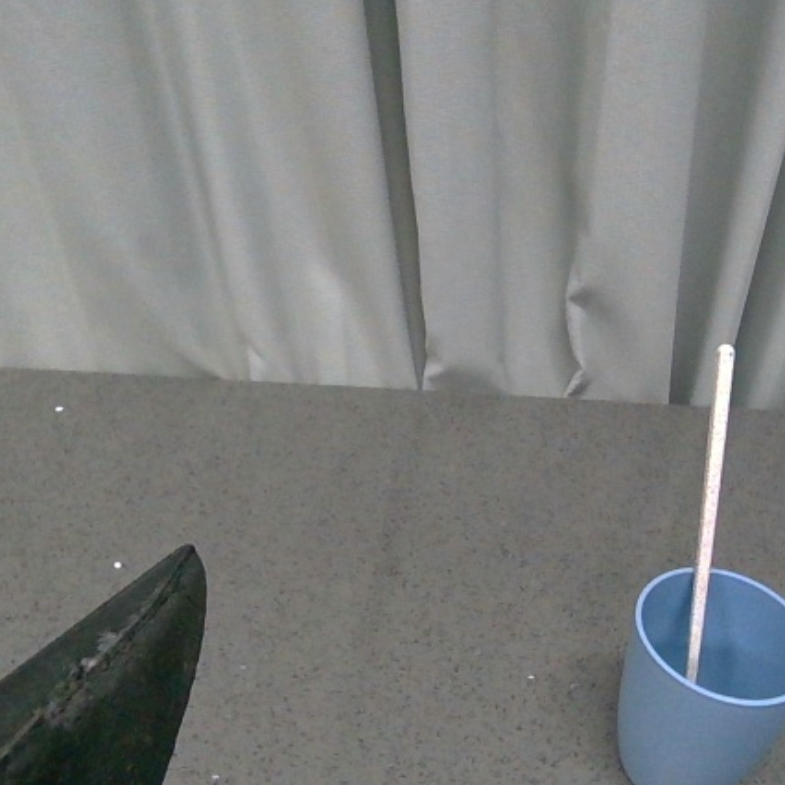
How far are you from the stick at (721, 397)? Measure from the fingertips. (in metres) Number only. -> 0.238
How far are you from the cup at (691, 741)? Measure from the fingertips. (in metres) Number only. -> 0.264
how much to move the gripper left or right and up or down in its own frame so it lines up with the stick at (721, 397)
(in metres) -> right: 0.109 / down: 0.073
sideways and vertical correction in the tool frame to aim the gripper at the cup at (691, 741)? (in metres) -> right: 0.100 / down: 0.206
